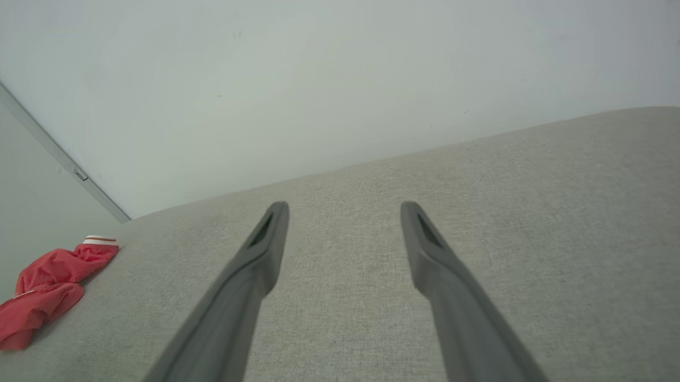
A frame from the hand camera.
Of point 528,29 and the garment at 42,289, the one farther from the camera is point 528,29.
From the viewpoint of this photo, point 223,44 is 55.2 cm away.
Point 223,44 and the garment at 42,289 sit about 50.8 cm from each other.
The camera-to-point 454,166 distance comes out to 37.0 cm.
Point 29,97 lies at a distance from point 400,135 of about 95.0 cm.
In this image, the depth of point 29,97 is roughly 69.6 cm.
